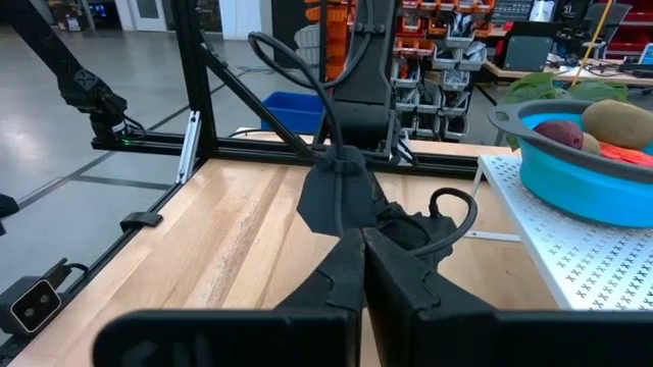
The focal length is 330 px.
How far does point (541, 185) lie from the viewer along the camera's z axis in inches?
13.53

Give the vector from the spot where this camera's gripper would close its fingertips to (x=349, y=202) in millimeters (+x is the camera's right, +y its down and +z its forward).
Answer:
(6, -5, 153)

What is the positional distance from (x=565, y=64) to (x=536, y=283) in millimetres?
2276

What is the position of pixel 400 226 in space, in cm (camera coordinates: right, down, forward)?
(7.0, 4.0, 31.8)

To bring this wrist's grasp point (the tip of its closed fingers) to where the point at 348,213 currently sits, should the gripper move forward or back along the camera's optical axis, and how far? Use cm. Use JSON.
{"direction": "forward", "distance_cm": 15.2}

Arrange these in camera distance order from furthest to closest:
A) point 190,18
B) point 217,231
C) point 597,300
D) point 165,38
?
point 165,38 → point 190,18 → point 217,231 → point 597,300

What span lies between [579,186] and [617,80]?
2.248 m

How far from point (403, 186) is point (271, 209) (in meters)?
0.262

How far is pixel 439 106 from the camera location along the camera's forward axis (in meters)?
2.218

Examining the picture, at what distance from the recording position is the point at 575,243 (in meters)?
0.306

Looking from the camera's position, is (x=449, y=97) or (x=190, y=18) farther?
(x=449, y=97)

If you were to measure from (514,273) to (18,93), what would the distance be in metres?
5.260

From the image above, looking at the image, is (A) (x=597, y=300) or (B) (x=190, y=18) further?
(B) (x=190, y=18)

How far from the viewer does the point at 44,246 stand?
5.604 ft

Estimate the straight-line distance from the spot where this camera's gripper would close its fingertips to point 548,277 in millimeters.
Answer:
248

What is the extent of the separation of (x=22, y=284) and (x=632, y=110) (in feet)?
2.270

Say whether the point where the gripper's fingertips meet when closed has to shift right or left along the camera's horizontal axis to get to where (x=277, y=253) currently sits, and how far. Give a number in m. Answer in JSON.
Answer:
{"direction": "left", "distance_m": 0.085}

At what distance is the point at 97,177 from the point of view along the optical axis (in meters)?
2.303

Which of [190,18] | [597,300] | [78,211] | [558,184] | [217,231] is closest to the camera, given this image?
[597,300]

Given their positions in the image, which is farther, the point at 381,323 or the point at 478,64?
the point at 478,64

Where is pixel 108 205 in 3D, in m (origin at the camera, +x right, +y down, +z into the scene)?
(-1.359, 0.123, 2.027)

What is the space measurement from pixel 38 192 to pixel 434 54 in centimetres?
269.9

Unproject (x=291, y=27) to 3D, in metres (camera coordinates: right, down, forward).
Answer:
(-0.478, -2.055, 4.259)

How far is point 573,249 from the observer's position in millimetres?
299

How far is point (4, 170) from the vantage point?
2.346 m

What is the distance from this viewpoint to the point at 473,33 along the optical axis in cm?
197.2

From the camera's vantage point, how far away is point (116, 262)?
456mm
